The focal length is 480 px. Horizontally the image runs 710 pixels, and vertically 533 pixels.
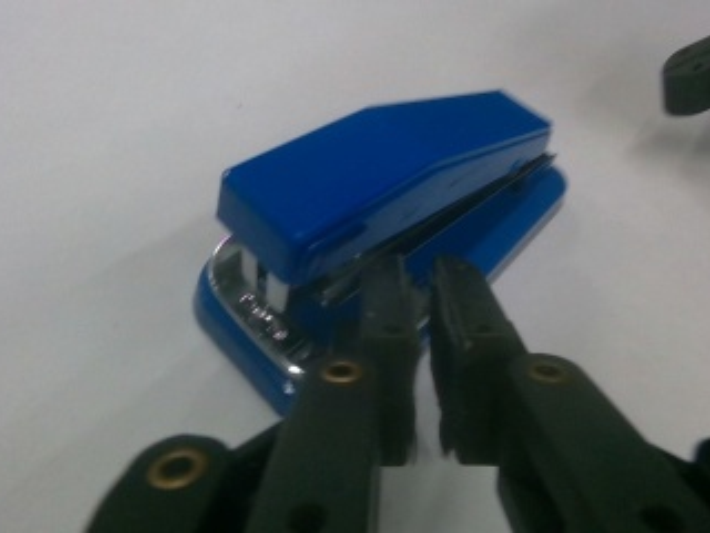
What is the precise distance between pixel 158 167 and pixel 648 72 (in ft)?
0.881

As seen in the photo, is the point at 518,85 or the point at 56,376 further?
the point at 518,85

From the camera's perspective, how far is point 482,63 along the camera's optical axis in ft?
0.792

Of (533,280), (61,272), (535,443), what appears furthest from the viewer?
(533,280)

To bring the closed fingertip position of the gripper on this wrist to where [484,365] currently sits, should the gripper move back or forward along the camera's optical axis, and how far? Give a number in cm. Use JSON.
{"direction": "back", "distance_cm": 4.0}

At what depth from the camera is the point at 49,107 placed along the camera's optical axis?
0.568ft

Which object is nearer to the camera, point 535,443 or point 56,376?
point 535,443

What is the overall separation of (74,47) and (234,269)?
14.0cm

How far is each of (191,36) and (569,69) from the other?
0.191 meters

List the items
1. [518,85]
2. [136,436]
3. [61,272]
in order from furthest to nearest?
[518,85]
[61,272]
[136,436]

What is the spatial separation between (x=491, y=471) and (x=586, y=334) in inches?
2.30

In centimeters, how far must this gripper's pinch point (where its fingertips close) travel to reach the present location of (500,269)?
5.9

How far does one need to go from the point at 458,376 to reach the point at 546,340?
85 millimetres

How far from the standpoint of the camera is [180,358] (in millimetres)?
126

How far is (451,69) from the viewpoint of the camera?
0.763 ft

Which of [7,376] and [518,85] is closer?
[7,376]

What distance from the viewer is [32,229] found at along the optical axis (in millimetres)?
142

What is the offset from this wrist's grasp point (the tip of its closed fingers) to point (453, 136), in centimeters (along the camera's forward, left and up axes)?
(0.4, -1.1, 3.9)

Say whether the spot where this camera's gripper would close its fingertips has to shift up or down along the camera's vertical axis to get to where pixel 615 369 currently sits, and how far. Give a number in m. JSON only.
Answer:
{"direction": "down", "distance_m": 0.024}

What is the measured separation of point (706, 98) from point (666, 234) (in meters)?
0.062

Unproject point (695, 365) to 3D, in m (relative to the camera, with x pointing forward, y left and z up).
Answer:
(0.150, -0.110, -0.032)

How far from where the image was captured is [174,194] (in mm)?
159

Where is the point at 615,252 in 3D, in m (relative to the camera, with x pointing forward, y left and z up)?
(0.175, -0.097, 0.005)

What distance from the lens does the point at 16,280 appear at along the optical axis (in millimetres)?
132

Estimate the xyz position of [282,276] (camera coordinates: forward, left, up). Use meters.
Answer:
(0.090, 0.013, -0.002)

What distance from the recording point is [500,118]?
137 millimetres

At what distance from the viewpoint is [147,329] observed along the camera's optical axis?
0.129 metres
